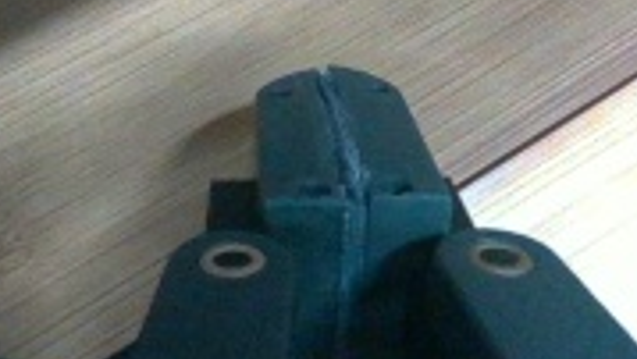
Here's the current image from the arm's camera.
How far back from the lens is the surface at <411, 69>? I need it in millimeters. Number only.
124
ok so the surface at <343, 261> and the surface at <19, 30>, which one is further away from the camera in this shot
surface at <19, 30>
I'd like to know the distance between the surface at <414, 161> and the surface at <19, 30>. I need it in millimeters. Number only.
76
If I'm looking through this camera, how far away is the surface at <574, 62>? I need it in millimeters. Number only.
126
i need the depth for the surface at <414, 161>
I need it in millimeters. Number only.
82
